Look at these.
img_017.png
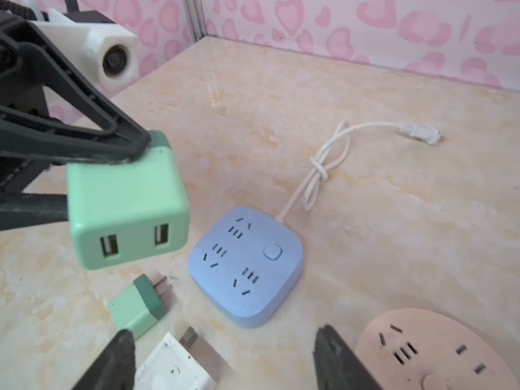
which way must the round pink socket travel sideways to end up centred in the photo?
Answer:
left
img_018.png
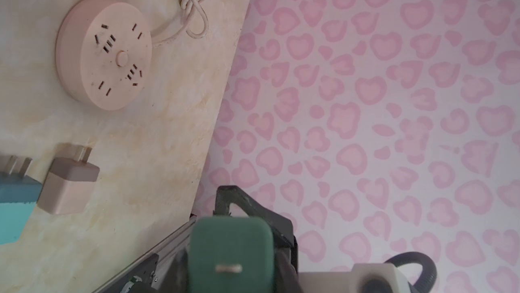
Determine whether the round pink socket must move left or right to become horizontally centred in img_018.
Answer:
right
